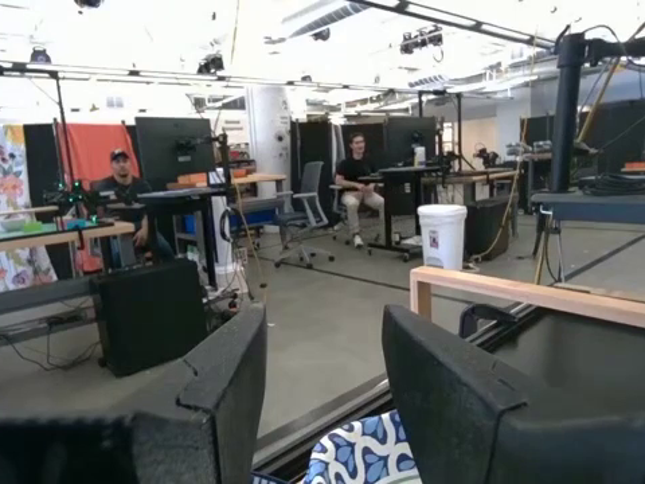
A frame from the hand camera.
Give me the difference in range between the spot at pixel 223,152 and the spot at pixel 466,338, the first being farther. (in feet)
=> 8.6 feet.
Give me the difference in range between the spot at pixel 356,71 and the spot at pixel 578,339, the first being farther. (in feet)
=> 16.5 feet.
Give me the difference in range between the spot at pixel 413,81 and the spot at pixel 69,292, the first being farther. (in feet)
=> 10.5 feet.
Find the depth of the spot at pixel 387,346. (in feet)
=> The spot at pixel 387,346 sits about 0.3 feet away.
